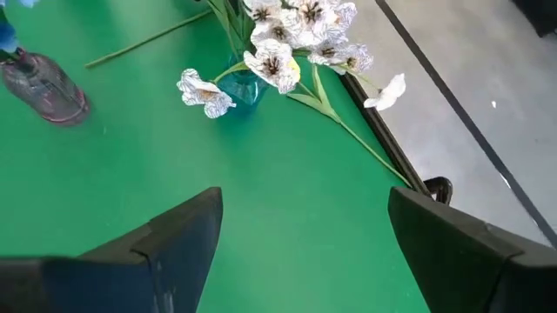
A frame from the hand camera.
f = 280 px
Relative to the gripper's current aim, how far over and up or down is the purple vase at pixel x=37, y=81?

30.4 cm left / 1.9 cm up.

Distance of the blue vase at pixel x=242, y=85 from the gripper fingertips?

30.6 cm.

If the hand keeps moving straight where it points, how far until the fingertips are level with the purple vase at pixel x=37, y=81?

25.4 cm.

